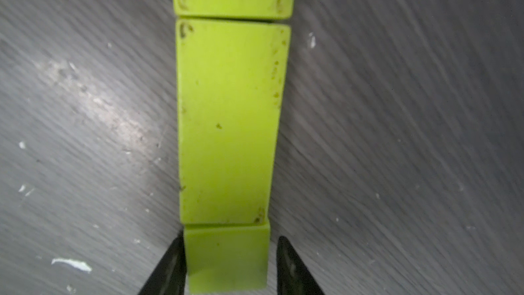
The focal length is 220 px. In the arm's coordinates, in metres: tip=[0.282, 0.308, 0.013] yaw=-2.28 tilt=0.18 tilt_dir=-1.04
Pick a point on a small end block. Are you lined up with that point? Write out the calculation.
Small end block: pixel (226, 258)
Where the gripper would land: (237, 246)
Error right in the picture ≈ -0.004 m
Error up in the picture ≈ 0.011 m, after correcting for the viewing angle (in raw pixels, the point is below the landing spot)
Picture right, in the arm's axes = (cos(yaw), sin(yaw)) = (cos(-2.28), sin(-2.28)) = (-0.651, -0.759)
Picture up, in the arm's axes = (-sin(yaw), cos(yaw)) = (0.759, -0.651)
Move = error right × picture right + error up × picture up = -0.004 × (-0.651, -0.759) + 0.011 × (0.759, -0.651) = (0.011, -0.004) m
New position = tip + move = (0.282, 0.308) + (0.011, -0.004) = (0.293, 0.304) m
Length of the move = √(0.011² + (-0.004)²) = 0.012 m
Lined up (within 0.02 m)? 0.012 < 0.02, so yes
